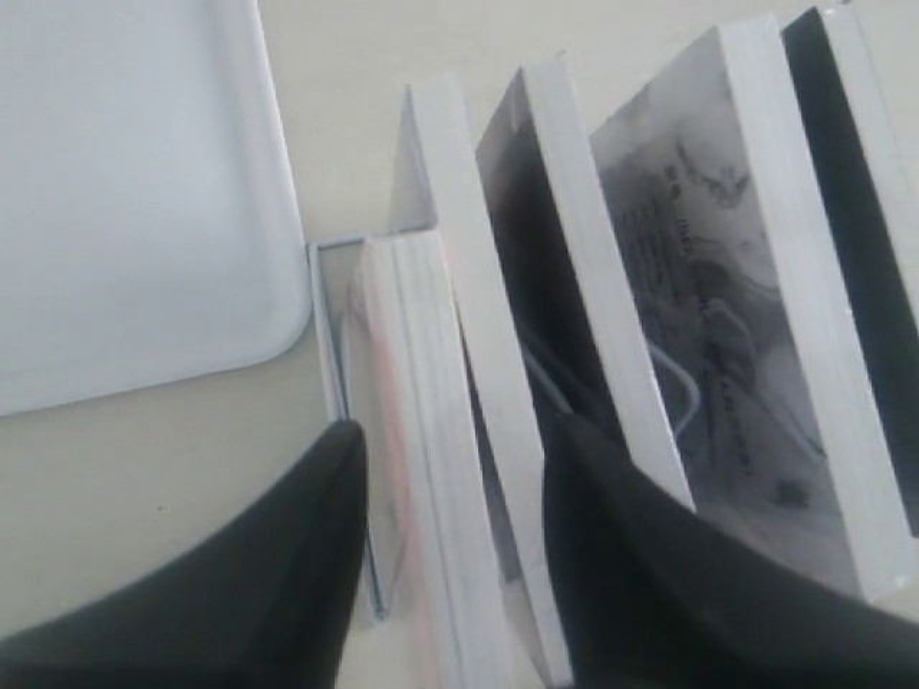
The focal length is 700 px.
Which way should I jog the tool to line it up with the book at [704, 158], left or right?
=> right
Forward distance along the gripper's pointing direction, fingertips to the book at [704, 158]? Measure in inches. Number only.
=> 3.7
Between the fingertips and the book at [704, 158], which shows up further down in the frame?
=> the fingertips
